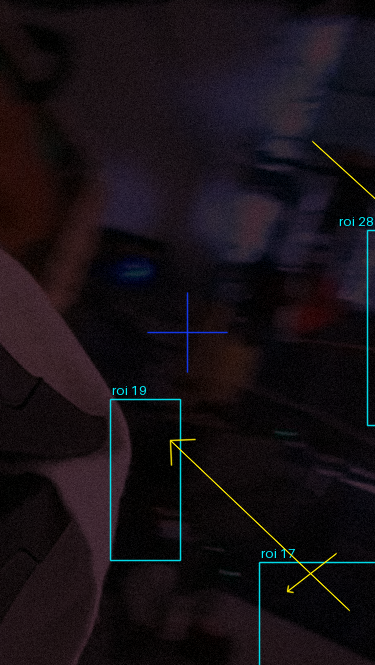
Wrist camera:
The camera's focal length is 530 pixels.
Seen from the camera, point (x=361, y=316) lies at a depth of 17.1 ft.
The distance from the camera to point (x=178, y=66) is 11.2 ft.
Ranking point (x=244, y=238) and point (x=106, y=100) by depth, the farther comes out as point (x=244, y=238).
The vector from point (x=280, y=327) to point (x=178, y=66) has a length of 8.6 ft.
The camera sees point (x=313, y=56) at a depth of 17.8 ft.
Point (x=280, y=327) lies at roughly 17.3 ft from the camera.
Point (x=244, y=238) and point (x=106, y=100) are 9.5 ft apart.
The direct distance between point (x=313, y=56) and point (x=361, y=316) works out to 8.2 ft.
